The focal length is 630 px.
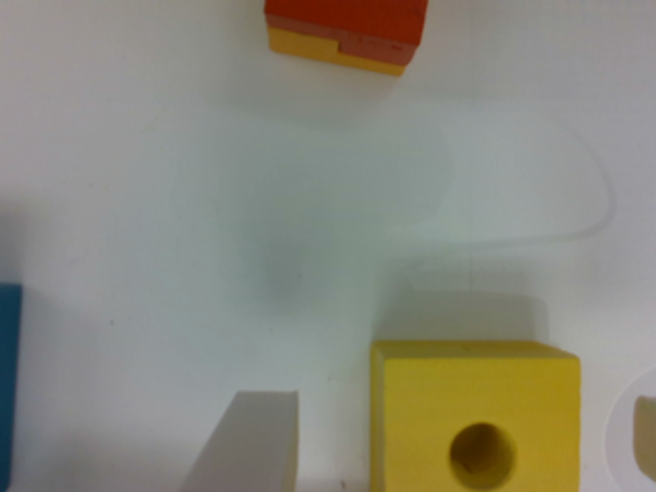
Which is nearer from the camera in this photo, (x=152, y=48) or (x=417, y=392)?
(x=417, y=392)

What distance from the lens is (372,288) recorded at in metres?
0.189

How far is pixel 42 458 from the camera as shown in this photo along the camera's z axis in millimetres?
185

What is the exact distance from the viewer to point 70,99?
0.609 feet

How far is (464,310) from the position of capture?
7.48 inches

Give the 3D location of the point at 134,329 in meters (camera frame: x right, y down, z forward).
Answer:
(-0.058, 0.025, 0.186)

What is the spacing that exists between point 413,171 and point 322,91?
0.036 m

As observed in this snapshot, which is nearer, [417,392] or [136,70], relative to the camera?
[417,392]

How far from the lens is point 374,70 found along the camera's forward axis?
187mm

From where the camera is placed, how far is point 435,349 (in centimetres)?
17.4

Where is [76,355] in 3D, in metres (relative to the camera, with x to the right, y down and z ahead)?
(-0.074, 0.033, 0.186)

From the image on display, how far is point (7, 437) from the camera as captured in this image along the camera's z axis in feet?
0.587

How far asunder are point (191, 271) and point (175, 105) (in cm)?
4.9

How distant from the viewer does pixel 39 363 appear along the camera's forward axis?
0.185 m

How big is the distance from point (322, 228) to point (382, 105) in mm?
41

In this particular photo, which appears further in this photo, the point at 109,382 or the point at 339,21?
the point at 109,382

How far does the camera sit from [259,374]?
0.616ft

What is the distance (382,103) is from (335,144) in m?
0.019

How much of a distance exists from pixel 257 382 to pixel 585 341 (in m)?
0.100

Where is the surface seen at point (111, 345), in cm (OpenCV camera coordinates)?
(-6.4, 3.0, 18.6)

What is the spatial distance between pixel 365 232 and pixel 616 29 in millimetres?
97
